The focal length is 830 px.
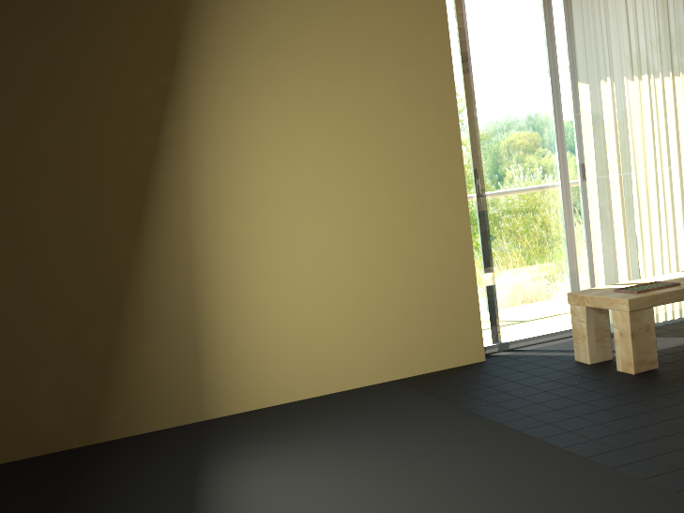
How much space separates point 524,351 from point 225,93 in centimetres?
243

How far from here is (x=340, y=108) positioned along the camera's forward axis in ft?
15.5

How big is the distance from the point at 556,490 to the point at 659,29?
3.66 metres

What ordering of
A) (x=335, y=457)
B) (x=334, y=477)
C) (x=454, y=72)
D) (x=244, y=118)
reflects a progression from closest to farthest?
(x=334, y=477)
(x=335, y=457)
(x=244, y=118)
(x=454, y=72)

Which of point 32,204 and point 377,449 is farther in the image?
point 32,204

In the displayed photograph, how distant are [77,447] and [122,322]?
0.69 metres

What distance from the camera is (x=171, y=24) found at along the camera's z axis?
14.4ft

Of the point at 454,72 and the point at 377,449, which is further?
the point at 454,72

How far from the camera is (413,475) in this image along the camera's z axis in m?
3.25

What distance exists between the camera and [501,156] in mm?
5321

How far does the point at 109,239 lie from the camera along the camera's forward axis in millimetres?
4301

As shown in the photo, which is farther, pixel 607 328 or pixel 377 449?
pixel 607 328

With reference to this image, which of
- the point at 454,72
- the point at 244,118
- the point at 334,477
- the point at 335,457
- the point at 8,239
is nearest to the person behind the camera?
the point at 334,477

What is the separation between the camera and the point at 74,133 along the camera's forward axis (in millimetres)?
4226

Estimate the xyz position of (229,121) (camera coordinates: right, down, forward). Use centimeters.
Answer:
(-61, -73, 451)

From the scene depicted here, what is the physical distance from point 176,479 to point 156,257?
130 cm

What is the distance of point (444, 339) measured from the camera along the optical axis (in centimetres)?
502

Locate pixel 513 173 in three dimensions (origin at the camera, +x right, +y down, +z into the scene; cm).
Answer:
(109, -53, 536)

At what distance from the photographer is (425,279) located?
16.3 ft

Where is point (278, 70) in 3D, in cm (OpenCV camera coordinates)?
(-35, -102, 461)

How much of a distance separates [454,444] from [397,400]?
2.85ft

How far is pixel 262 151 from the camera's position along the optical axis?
458cm

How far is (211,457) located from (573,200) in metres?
3.05
